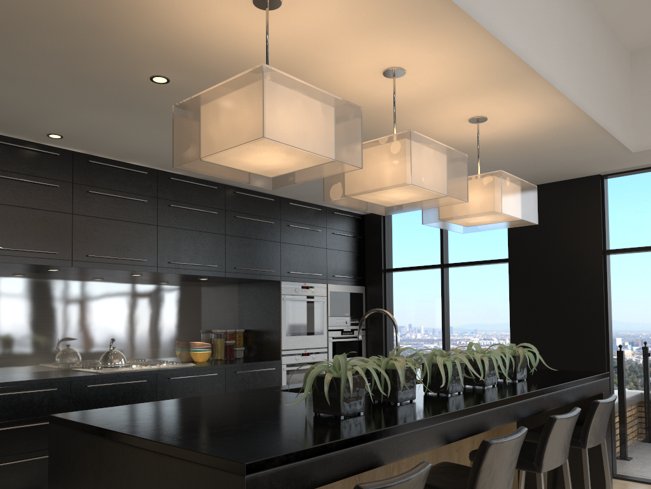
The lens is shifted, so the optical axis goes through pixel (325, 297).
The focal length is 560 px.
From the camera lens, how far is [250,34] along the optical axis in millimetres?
2567

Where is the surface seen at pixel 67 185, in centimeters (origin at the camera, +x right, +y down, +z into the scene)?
(-193, -84, 419)

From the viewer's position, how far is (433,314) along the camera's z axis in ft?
20.8

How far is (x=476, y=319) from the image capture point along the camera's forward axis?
5986 mm

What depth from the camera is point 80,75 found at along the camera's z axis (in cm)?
298

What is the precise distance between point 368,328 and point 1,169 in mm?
4230

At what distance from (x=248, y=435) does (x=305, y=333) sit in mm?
4301

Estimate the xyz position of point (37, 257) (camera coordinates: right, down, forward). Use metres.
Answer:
(-2.06, -0.29, 4.01)

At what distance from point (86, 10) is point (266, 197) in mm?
3350

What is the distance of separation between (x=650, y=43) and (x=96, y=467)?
15.9 feet

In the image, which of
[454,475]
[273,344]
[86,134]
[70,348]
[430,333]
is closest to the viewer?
[454,475]

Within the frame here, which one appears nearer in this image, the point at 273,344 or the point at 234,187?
the point at 234,187

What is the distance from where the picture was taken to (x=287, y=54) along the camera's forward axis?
9.07 ft

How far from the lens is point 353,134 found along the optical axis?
7.39 feet

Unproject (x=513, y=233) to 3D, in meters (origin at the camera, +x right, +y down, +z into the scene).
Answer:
(1.89, -0.64, 5.63)

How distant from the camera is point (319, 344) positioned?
20.3 feet

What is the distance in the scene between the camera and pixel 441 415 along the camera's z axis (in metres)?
2.11

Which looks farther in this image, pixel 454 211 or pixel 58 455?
pixel 454 211

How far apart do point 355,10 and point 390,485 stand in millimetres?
1916

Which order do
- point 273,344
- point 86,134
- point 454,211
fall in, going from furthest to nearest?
point 273,344
point 86,134
point 454,211

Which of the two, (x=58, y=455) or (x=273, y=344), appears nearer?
(x=58, y=455)

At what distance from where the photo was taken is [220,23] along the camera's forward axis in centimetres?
248

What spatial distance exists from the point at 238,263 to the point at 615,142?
131 inches
